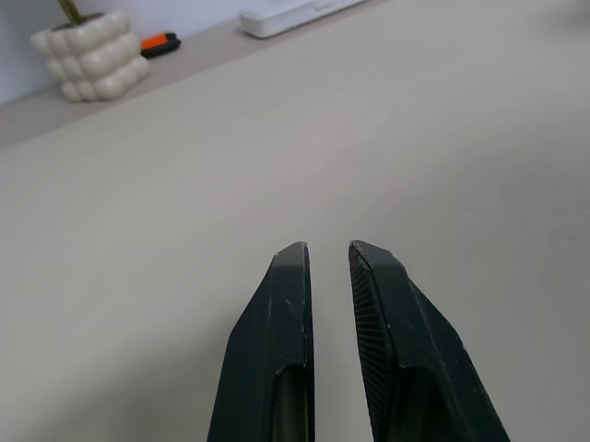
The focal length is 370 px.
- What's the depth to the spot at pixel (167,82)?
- ~42.5 centimeters
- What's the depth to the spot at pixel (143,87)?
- ~43.3 centimeters
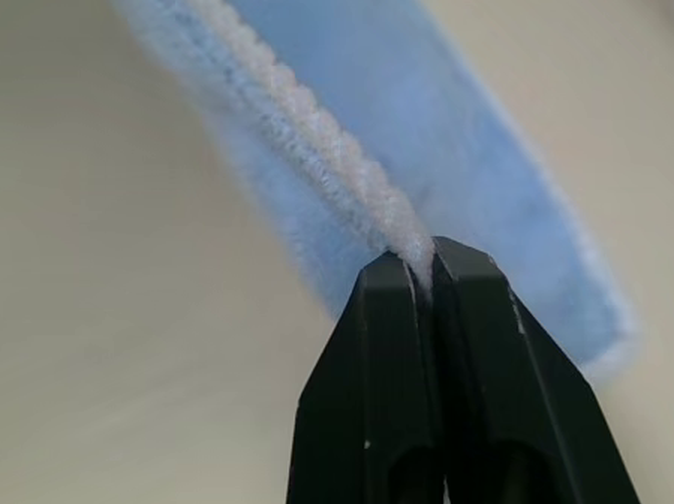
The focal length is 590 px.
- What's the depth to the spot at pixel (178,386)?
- ~17.5 centimeters
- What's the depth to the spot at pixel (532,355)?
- ~6.6 centimeters
